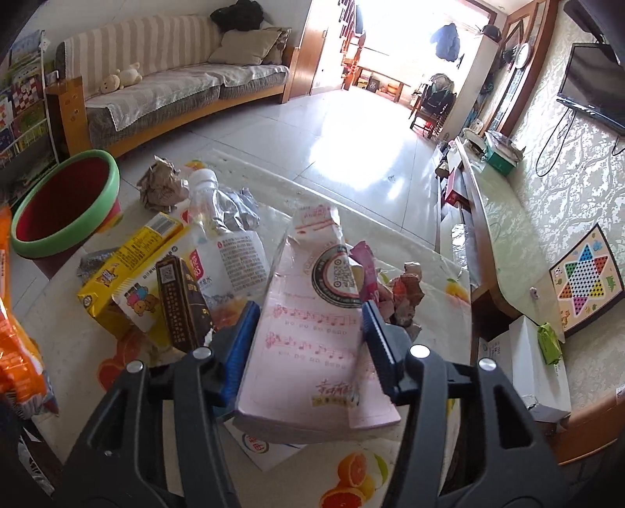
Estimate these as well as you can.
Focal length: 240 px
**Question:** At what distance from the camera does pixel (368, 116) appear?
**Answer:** 2.323 m or so.

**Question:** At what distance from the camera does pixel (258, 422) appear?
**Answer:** 0.067 m or so.

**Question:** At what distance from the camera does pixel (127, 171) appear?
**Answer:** 0.916 m or so.

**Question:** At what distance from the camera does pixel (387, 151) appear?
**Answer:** 1.756 m or so.

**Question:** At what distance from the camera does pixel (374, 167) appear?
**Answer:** 1.472 m or so.

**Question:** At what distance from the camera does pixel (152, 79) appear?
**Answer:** 0.913 m or so.

